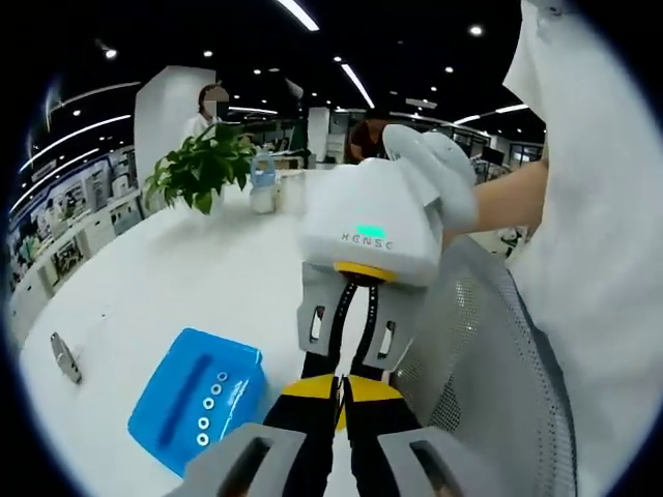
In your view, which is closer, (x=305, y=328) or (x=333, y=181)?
(x=333, y=181)

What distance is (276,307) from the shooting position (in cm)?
33.9

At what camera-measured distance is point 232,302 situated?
1.109ft

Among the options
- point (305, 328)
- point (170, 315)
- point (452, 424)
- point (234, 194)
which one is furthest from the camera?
point (234, 194)

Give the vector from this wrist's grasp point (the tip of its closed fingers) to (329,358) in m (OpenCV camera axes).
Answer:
(-0.013, 0.002, 0.021)

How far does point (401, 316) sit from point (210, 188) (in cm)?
61.2

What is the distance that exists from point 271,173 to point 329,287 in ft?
2.075

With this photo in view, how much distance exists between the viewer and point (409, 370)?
0.822 feet

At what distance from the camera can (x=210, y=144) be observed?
0.475 metres

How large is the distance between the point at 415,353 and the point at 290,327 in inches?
7.10

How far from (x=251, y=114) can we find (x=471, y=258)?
577.4 centimetres

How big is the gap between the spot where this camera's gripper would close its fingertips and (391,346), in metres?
0.033

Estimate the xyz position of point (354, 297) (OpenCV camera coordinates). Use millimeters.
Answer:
(19, 50, 367)

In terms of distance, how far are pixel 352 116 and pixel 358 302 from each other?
5.883 meters

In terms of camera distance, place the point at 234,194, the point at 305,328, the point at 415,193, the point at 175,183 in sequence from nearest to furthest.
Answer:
the point at 415,193
the point at 305,328
the point at 175,183
the point at 234,194

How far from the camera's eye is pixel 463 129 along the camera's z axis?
4.035m

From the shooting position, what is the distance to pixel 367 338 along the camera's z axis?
5.37 inches

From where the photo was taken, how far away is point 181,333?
0.680 ft

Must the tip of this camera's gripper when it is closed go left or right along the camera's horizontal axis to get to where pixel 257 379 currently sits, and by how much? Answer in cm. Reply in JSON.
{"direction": "left", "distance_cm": 9.6}

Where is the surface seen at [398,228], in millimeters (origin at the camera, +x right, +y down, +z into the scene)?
(19, -14, 74)

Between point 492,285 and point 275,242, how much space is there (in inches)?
18.59

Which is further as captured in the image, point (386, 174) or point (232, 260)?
point (232, 260)

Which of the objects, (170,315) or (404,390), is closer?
(404,390)

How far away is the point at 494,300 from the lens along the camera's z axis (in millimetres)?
200

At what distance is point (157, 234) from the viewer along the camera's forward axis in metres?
0.571

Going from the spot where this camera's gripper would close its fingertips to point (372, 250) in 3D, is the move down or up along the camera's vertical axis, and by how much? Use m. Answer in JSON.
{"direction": "up", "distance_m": 0.065}

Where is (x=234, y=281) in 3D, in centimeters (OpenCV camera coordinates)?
(-21.2, 2.5, 38.7)
